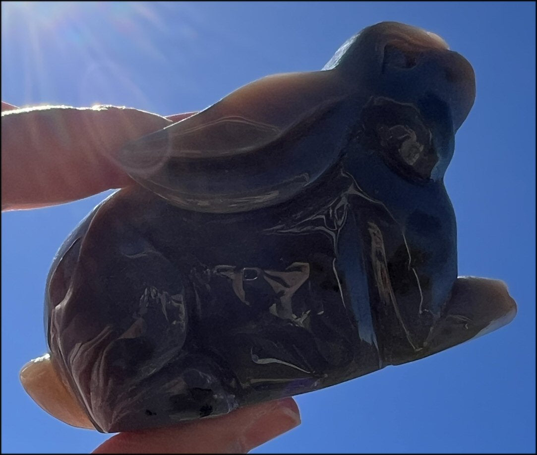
How much distance separates the camera from the dark gray stone? Report lengths in cm. 12.8
How much distance separates the camera from point x=287, y=325? Report lengths in cm. 12.9
please estimate depth for point x=272, y=257
Report lengths in cm. 12.8
I'd like the distance from the camera to point x=303, y=362. Report lengths in cm. 13.0
Could you estimate how far point x=210, y=263 is from the camera? Report lengths in cm. 12.8
Distance of the dark gray stone at x=274, y=241 relative to point x=210, y=263? Report lengths in cm. 1.1
